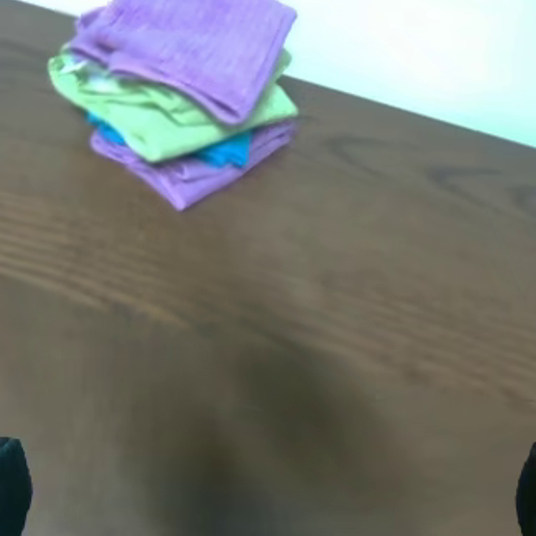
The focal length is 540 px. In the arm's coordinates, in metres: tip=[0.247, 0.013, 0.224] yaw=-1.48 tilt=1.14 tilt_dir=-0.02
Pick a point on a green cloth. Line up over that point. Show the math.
Green cloth: at (164, 126)
Where the gripper would land: below the image
Offset right in the image ~ -0.042 m
Offset up in the image ~ 0.307 m
Image right, in the arm's axes = (cos(yaw), sin(yaw)) = (cos(-1.48), sin(-1.48)) = (0.091, -0.996)
Image up, in the arm's axes = (-sin(yaw), cos(yaw)) = (0.996, 0.091)
Move = offset right * image right + offset up * image up = -0.042 * (0.091, -0.996) + 0.307 * (0.996, 0.091) = (0.302, 0.070) m
New position = tip + move = (0.247, 0.013) + (0.302, 0.070) = (0.549, 0.083) m
Distance to move = sqrt(0.302**2 + 0.070**2) = 0.310 m
Lined up already (within 0.02 m)? 0.310 >= 0.02, so no
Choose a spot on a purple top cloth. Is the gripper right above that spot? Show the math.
Purple top cloth: at (190, 35)
Where the gripper would land: below the image
Offset right in the image ~ -0.033 m
Offset up in the image ~ 0.357 m
Image right, in the arm's axes = (cos(yaw), sin(yaw)) = (cos(-1.48), sin(-1.48)) = (0.091, -0.996)
Image up, in the arm's axes = (-sin(yaw), cos(yaw)) = (0.996, 0.091)
Move = offset right * image right + offset up * image up = -0.033 * (0.091, -0.996) + 0.357 * (0.996, 0.091) = (0.353, 0.065) m
New position = tip + move = (0.247, 0.013) + (0.353, 0.065) = (0.600, 0.078) m
Distance to move = sqrt(0.353**2 + 0.065**2) = 0.359 m
Lined up (within 0.02 m)? 0.359 >= 0.02, so no
